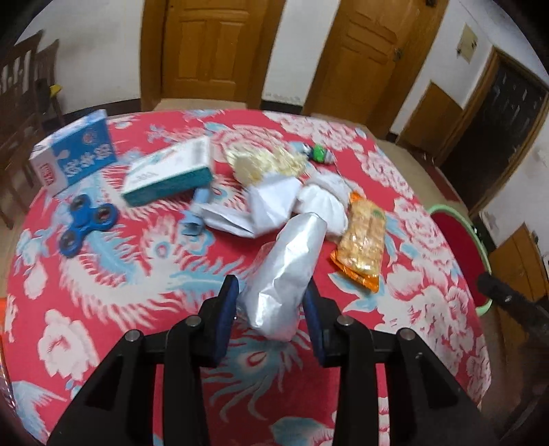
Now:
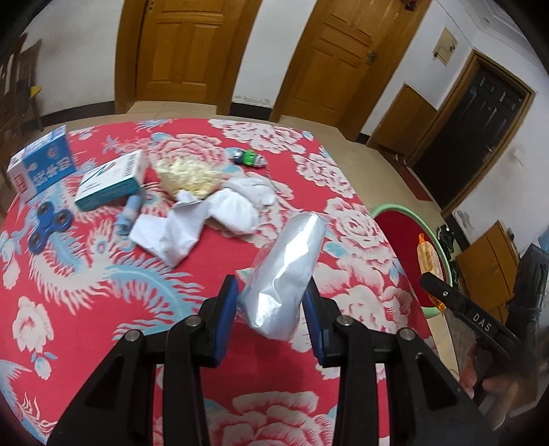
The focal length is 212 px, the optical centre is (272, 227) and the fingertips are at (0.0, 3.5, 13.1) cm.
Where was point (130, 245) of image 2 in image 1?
[202, 248]
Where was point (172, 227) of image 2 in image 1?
[262, 223]
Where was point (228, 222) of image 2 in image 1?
[320, 223]
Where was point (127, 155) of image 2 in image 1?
[188, 143]
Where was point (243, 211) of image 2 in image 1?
[335, 211]
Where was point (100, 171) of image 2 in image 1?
[154, 159]
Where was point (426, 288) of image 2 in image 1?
[480, 288]
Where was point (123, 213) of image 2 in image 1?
[191, 209]
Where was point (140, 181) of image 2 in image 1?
[212, 171]
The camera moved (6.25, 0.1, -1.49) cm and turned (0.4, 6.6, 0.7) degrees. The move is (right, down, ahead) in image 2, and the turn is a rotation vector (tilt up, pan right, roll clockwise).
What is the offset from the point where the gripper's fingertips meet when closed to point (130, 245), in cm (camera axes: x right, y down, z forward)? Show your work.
In image 1: (202, 248)
Lens distortion: too large to triangulate
Estimated depth ≈ 17.2 cm
Right of the camera ≈ -13.8 cm
Down from the camera ≈ 1.8 cm
Offset = (right, down, depth) - fingertips = (-13.8, 1.8, 17.2) - (0.0, 3.5, 13.1) = (-13.8, -1.7, 4.1) cm
Would closing now pinch that exact spot? no
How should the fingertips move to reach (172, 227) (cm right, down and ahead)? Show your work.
In image 1: (262, 223)
Lens distortion: too large to triangulate
Estimated depth ≈ 17.0 cm
Right of the camera ≈ -8.7 cm
Down from the camera ≈ 0.0 cm
Offset = (right, down, depth) - fingertips = (-8.7, 0.0, 17.0) - (0.0, 3.5, 13.1) = (-8.7, -3.5, 3.9) cm
Would closing now pinch that exact spot? no
